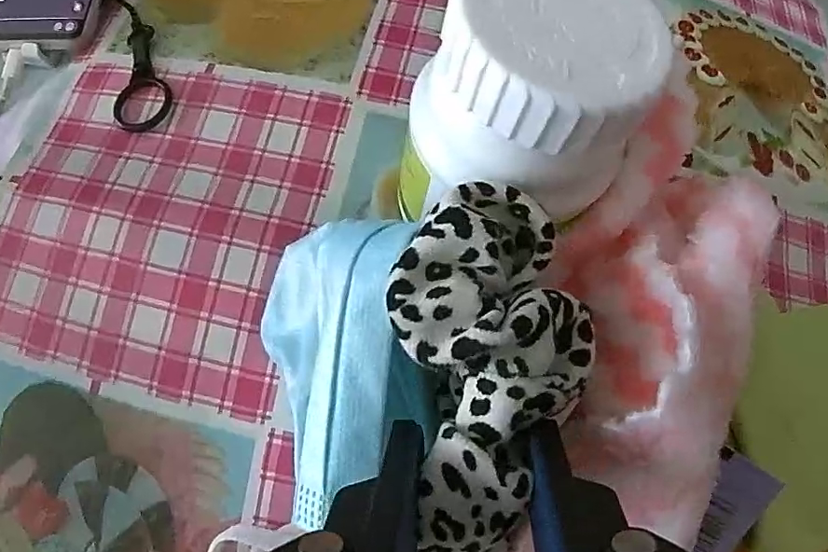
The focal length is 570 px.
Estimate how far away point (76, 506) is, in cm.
14.1
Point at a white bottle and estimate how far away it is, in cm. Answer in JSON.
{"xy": [540, 81], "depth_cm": 10.2}
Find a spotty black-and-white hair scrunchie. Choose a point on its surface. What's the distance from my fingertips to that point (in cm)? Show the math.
Where the fingertips would meet: at (466, 441), depth ≈ 13.1 cm
Spotty black-and-white hair scrunchie: at (472, 312), depth ≈ 11.2 cm
Ahead = object depth - fingertip depth = 11.2 - 13.1 = -1.9 cm
Right of the fingertips ≈ 0.1 cm
Down from the fingertips ≈ -3.1 cm
Distance = √(ahead² + right² + down²) = √((-1.9)² + 0.1² + (-3.1)²) = 3.6 cm
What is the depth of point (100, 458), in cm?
14.9
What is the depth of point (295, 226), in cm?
18.8
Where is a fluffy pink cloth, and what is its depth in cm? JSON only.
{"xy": [664, 258], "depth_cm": 13.4}
